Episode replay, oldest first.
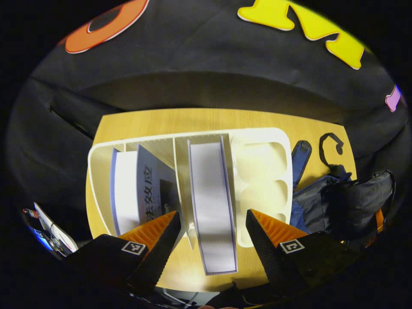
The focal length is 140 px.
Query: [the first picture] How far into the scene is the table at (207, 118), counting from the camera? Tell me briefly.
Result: Estimated at 0.415 meters.
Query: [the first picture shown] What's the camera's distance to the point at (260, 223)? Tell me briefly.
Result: 0.103 meters or so.
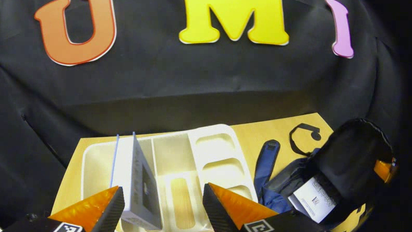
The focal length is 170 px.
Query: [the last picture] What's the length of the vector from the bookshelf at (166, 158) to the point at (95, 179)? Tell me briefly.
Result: Roughly 0.190 meters.
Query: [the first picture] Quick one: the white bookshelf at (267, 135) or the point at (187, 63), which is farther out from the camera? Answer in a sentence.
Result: That's the point at (187, 63).
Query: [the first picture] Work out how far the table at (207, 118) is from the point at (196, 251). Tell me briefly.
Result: About 0.453 meters, straight-line.
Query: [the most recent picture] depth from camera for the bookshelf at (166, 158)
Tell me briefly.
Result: Maybe 0.396 meters.
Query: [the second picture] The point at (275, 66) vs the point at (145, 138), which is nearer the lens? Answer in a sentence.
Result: That's the point at (145, 138).
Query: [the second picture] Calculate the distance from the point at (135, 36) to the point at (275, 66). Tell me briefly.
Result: 0.426 meters or so.
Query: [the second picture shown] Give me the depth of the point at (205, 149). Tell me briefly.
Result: 0.331 meters, roughly.
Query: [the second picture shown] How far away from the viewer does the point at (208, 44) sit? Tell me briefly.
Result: Estimated at 0.405 meters.
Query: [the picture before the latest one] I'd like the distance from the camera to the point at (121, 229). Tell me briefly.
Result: About 0.098 meters from the camera.
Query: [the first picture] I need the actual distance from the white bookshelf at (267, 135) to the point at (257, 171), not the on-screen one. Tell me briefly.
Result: Looks like 0.063 meters.
